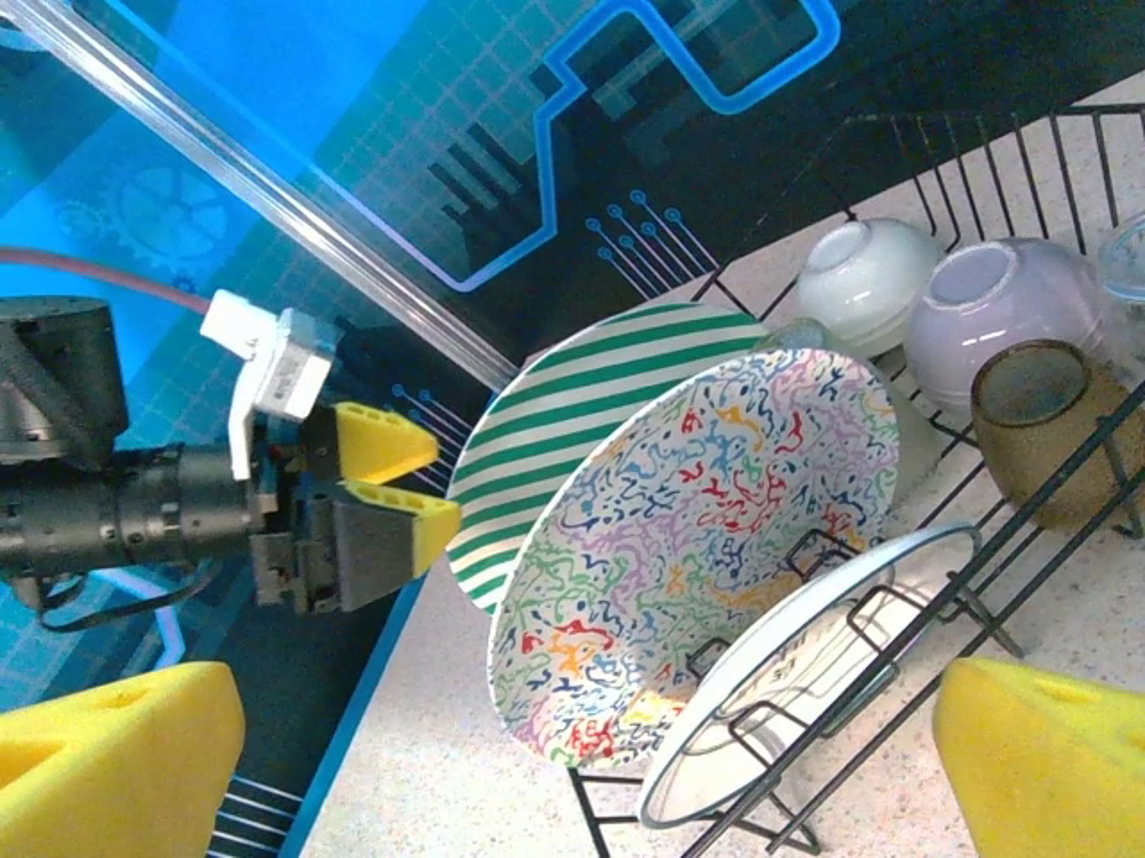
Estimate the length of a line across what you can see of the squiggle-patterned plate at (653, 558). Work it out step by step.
True size ≈ 23.3 cm
Edges: (500, 715), (867, 370)
Apparent size = √((867 − 500)² + (715 − 370)²) = 504 px
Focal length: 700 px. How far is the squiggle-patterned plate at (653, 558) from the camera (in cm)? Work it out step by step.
Distance = focal length × true size / apparent size = 700 × 23.3 / 504 = 32.4 cm
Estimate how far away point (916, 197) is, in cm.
61.7
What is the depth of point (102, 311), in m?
0.30
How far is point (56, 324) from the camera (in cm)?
28.2
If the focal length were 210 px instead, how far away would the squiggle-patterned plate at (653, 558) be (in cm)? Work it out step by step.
Distance = focal length × true size / apparent size = 210 × 23.3 / 504 = 9.7 cm
